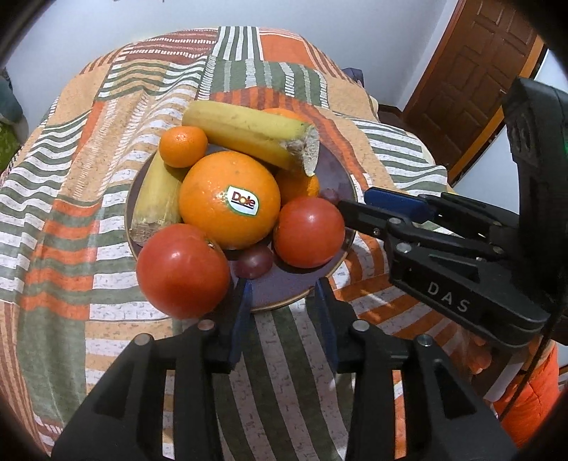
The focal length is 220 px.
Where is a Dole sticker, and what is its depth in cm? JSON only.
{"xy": [229, 199], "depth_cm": 11.4}
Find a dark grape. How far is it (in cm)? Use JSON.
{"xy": [254, 264], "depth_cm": 13.7}
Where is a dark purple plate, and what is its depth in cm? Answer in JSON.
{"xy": [284, 287], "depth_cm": 13.6}
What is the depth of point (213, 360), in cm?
6.4
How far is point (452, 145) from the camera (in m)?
1.347
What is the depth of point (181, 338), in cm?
6.9
